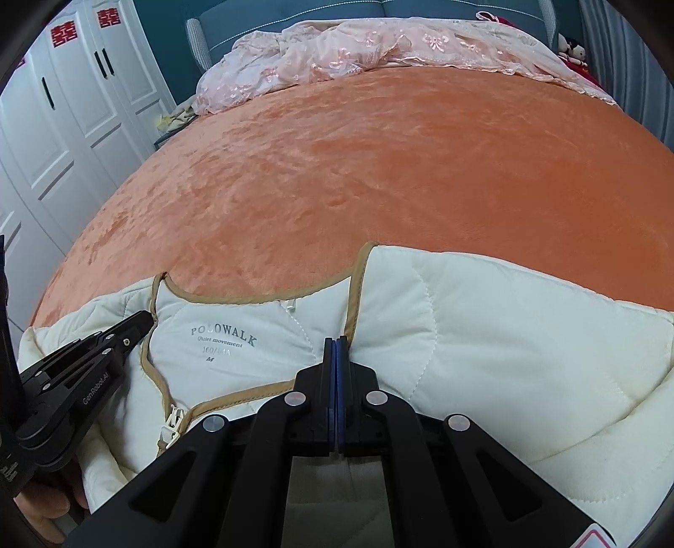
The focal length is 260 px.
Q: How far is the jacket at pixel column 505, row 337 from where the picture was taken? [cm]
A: 8.4 cm
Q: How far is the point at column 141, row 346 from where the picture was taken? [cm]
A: 13.5 cm
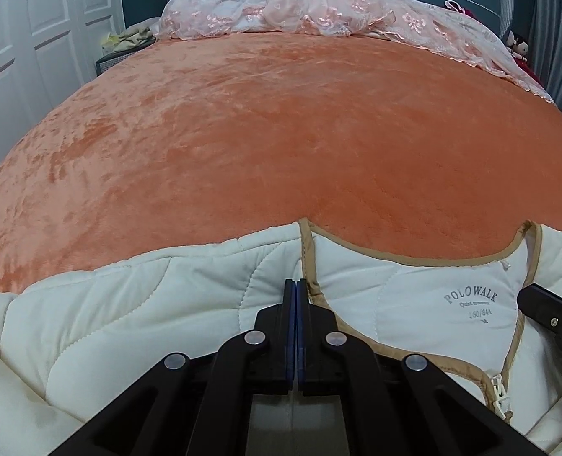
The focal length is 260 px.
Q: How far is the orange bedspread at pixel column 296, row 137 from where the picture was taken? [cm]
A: 18.9 cm
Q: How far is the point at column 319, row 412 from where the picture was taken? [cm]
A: 7.1 cm
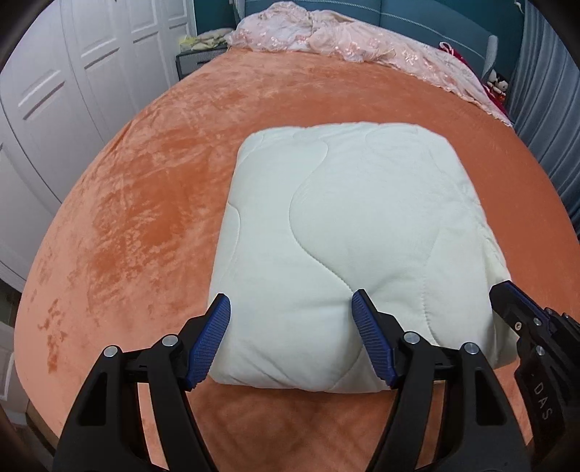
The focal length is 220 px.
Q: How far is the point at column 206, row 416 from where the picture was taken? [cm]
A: 15.1 cm
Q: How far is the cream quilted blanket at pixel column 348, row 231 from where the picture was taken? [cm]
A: 13.8 cm
